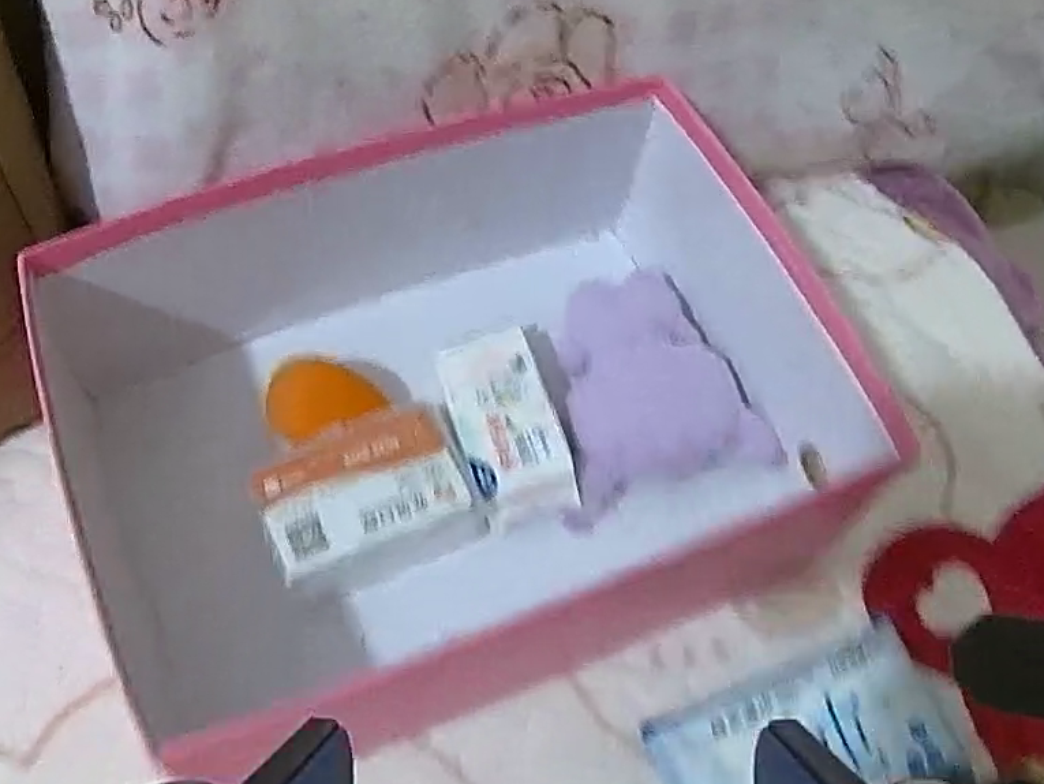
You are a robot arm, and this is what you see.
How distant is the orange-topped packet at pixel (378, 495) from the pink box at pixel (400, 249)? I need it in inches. Around 4.8 inches.
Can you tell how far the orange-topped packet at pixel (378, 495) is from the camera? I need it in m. Around 0.401 metres.
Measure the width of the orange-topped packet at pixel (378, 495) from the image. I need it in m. Around 0.082 metres.
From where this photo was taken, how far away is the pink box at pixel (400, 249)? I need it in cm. Around 45.2 centimetres.
